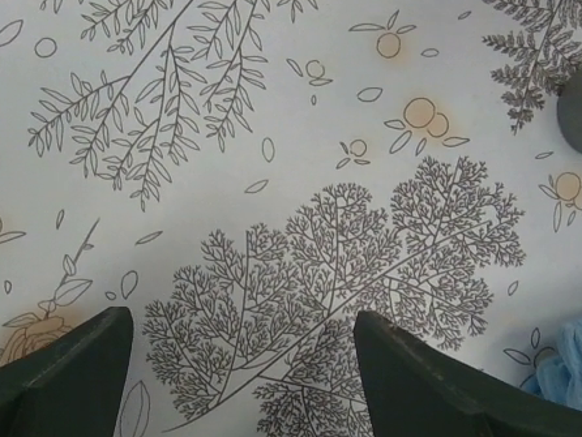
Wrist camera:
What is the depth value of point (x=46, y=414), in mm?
I'd estimate 83 mm.
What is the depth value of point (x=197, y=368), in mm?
I'd estimate 153 mm.
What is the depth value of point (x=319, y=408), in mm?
I'd estimate 161 mm.
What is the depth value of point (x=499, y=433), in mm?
I'd estimate 67 mm.
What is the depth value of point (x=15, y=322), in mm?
I'd estimate 142 mm.
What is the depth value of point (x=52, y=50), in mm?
I'd estimate 150 mm.
